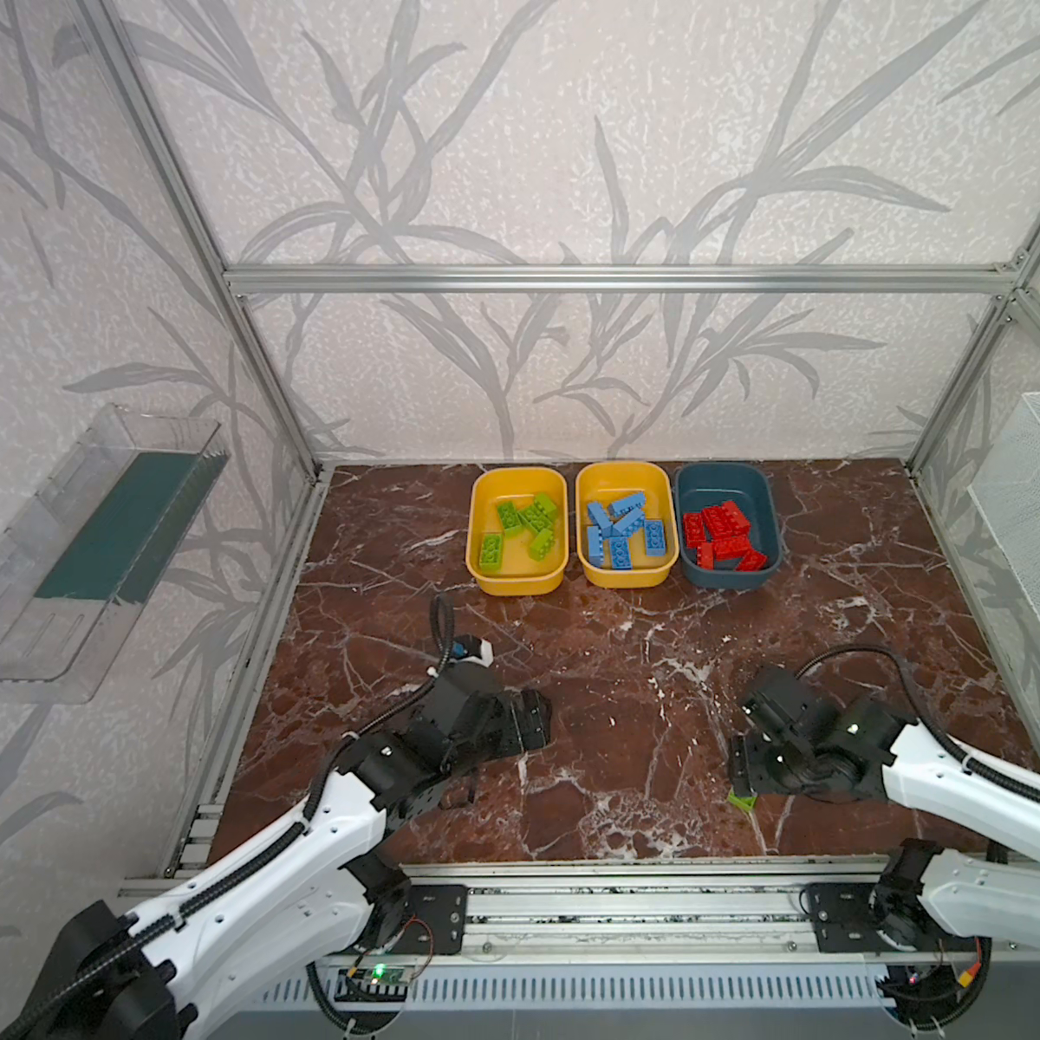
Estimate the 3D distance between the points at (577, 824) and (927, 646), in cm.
59.7
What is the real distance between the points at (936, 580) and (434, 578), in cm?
84.1
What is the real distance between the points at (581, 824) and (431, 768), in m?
0.298
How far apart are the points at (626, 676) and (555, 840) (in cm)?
24.6
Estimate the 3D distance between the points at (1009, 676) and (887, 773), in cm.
61.5
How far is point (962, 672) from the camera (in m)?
0.957
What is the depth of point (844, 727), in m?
0.587
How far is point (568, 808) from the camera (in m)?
0.841
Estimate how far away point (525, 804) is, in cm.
83.9
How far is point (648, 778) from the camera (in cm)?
85.8
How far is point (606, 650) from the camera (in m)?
0.982
